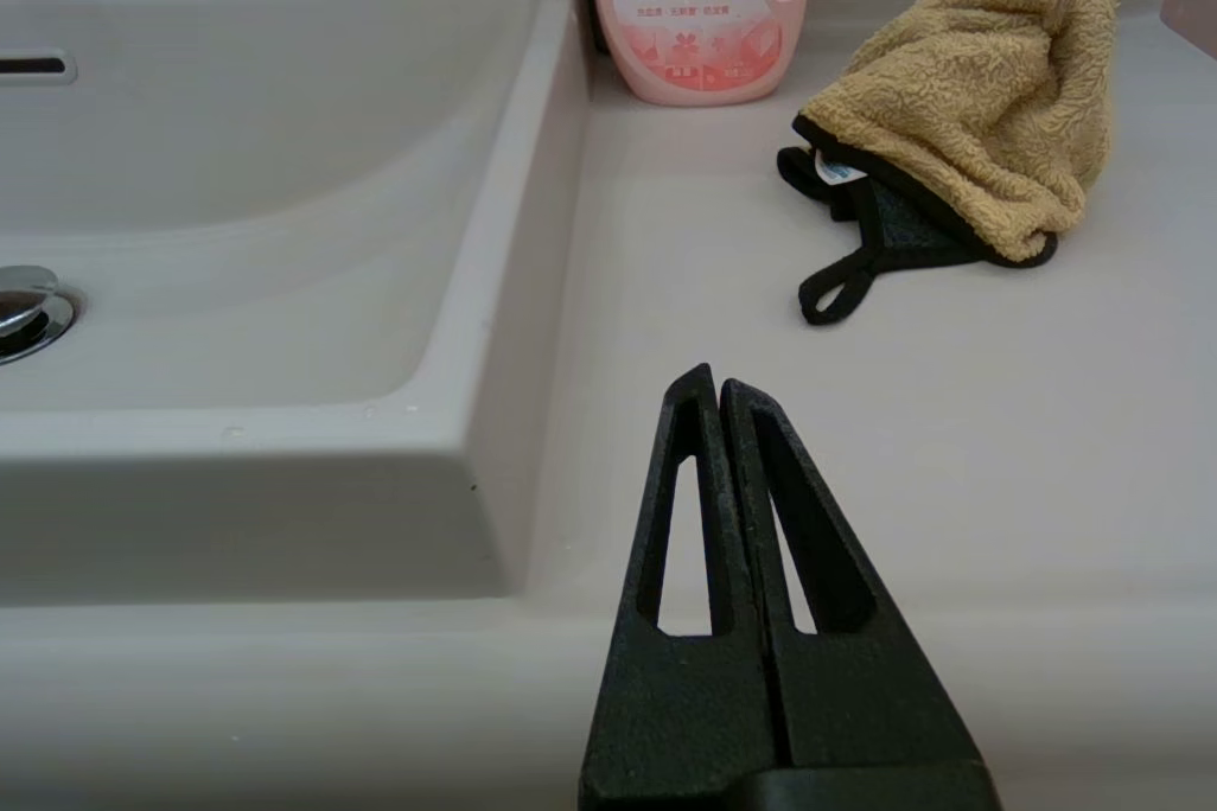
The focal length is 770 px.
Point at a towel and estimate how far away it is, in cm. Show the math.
Position in the image: (963, 108)
Edges: (800, 133), (1109, 133)
Size in pixels = 1109 - 800 = 309 px
True size ≈ 12.2 cm
Distance from the camera = focal length * true size / size in pixels = 770 * 12.2 / 309 = 30.4 cm
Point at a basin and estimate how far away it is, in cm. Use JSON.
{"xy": [278, 170], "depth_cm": 40.8}
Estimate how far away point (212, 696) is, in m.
0.19
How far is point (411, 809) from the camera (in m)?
0.18
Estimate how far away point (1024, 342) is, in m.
0.28
